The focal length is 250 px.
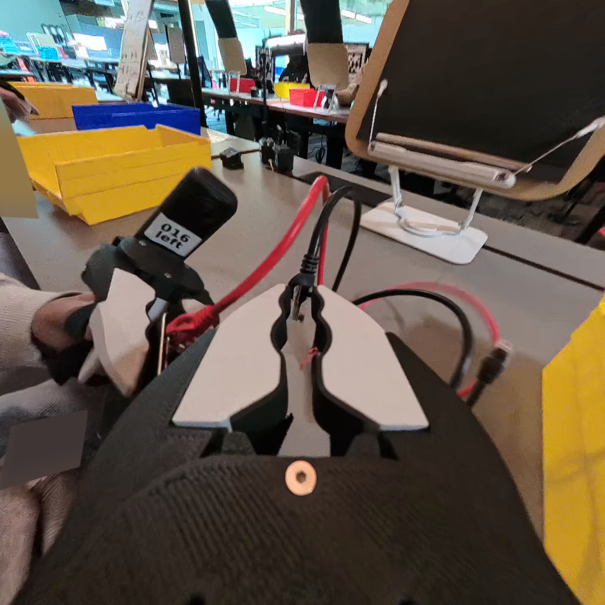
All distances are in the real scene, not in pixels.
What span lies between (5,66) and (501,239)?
5916 mm

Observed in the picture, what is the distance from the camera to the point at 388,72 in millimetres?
394

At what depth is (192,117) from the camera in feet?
2.636

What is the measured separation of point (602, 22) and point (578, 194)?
404.7 centimetres

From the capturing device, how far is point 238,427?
65mm

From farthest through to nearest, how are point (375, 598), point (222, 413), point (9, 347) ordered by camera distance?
point (9, 347) > point (222, 413) > point (375, 598)

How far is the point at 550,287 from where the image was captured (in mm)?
397

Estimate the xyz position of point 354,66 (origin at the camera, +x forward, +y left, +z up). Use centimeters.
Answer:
(207.2, -42.3, 192.3)

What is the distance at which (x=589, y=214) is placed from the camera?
264.0cm

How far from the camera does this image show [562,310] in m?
0.356

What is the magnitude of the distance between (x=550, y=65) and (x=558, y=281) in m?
0.294

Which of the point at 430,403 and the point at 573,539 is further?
the point at 573,539

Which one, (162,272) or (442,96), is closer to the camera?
(162,272)

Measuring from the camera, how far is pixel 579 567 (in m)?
0.139

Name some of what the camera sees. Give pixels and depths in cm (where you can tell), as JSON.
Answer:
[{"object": "blue bin", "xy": [137, 114], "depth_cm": 68.2}, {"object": "black ethernet cord", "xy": [306, 275]}, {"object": "white stand", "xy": [425, 226], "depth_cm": 50.6}, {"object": "red plug", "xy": [193, 322], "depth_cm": 15.8}, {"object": "grey table", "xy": [409, 278], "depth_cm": 39.2}]

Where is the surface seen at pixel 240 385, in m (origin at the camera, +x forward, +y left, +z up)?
(0.074, 0.018, -0.024)

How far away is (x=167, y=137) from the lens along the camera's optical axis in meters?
0.622

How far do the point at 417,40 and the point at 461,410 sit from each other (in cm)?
52.3
